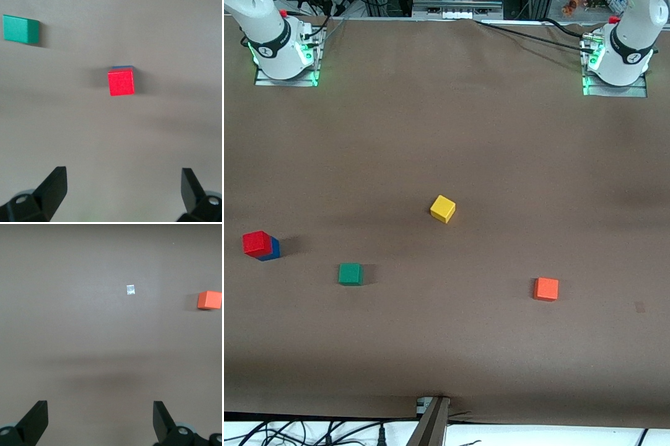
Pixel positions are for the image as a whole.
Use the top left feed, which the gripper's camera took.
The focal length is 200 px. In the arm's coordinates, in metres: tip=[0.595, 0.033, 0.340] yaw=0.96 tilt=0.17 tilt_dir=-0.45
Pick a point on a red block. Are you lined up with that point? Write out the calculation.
Red block: at (121, 82)
Where the gripper would land: (129, 88)
Offset right in the image ≈ -0.014 m
Offset up in the image ≈ 0.030 m
Image right, in the arm's axes = (cos(yaw), sin(yaw)) = (cos(0.96), sin(0.96)) = (0.574, 0.819)
Image up, in the arm's axes = (-sin(yaw), cos(yaw)) = (-0.819, 0.574)
Move = offset right · image right + offset up · image up = -0.014 · (0.574, 0.819) + 0.030 · (-0.819, 0.574) = (-0.033, 0.006) m
Target = tip + move = (0.595, 0.033) + (-0.033, 0.006) = (0.562, 0.039) m
Length of the move = √((-0.033)² + 0.006²) = 0.034 m
Lined up (within 0.02 m)? 0.034 ≥ 0.02, so no
